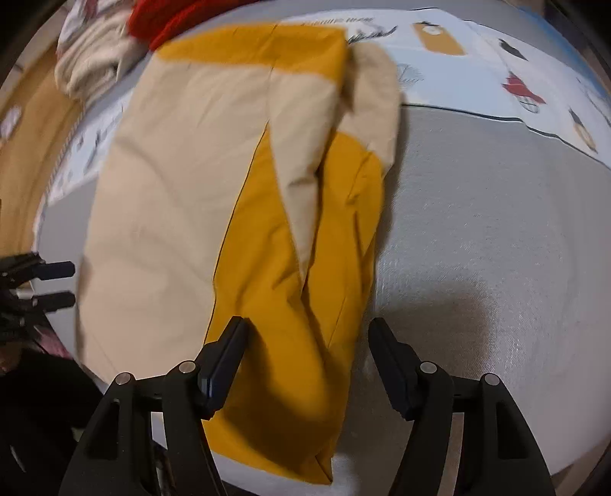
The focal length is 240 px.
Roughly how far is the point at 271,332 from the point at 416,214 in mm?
111

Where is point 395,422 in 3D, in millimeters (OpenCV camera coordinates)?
(56, 104, 115)

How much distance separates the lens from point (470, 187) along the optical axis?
12.9 centimetres

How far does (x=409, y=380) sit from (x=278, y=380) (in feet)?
0.191

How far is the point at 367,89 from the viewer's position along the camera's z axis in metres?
0.123

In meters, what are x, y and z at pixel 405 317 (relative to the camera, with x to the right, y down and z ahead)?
(0.059, 0.035, 0.128)

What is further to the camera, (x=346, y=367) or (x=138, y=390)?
(x=346, y=367)

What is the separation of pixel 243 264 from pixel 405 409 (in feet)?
0.320

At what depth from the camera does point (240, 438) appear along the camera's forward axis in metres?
0.087

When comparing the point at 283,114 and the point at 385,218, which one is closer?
the point at 283,114

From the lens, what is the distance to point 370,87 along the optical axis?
0.404ft

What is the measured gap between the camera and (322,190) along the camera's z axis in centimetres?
12.2

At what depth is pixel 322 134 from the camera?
0.119 m

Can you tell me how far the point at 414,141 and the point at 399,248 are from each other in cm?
8.5

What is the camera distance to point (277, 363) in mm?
100

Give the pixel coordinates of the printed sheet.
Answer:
[477, 69]

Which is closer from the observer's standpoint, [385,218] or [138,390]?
[138,390]

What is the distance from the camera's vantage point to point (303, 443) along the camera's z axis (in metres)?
0.088
